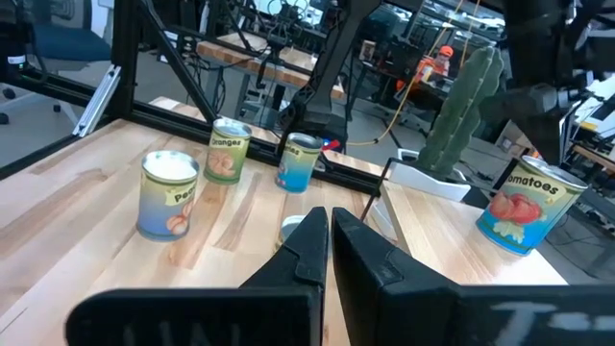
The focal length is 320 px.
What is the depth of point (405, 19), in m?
4.119
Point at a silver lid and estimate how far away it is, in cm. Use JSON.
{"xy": [553, 172], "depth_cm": 34.8}
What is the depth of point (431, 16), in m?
4.238
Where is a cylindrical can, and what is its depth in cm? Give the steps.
Location: (541, 190)
Opposite edges: (501, 245), (557, 168)
Size in the image = sqrt((557 - 501)^2 + (245 - 168)^2) = 95 px
True size: about 10.8 cm
Distance from the camera = focal length * true size / size in the image = 320 * 10.8 / 95 = 36.4 cm
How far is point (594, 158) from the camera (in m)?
2.968
